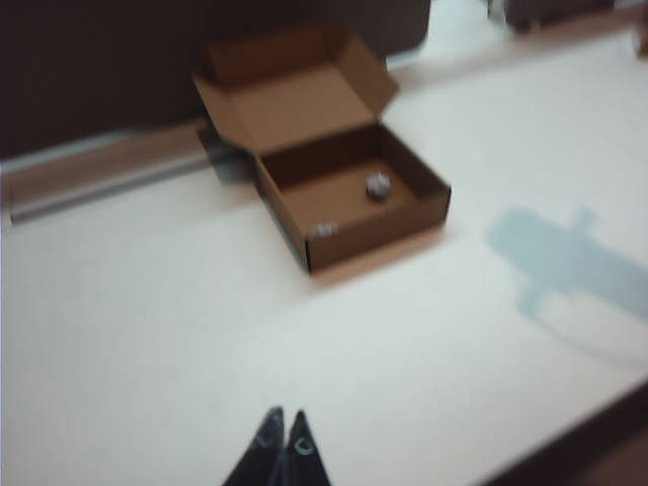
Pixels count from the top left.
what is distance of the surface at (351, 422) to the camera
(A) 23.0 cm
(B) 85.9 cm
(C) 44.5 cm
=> C
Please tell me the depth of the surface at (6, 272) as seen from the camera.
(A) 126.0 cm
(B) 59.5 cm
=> B
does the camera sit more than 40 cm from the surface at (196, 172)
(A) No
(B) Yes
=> B
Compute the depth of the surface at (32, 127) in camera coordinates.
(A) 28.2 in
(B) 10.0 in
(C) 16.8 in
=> A
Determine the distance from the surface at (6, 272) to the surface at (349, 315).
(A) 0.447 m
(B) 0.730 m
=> A
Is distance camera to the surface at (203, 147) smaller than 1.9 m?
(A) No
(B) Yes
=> B
